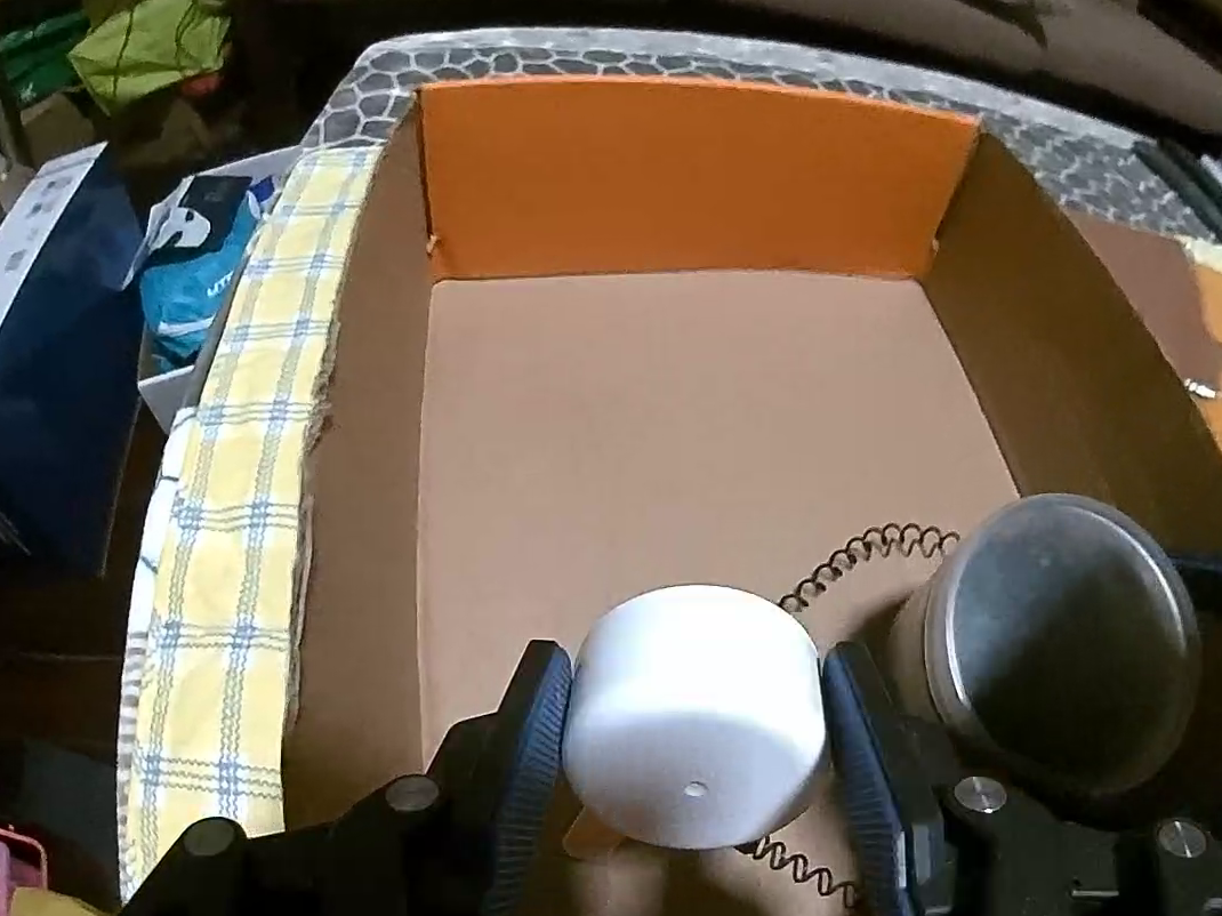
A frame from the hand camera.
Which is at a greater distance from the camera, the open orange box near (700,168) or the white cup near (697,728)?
open orange box

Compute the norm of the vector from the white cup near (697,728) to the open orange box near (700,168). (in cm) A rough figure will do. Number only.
22

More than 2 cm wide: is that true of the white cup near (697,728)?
yes

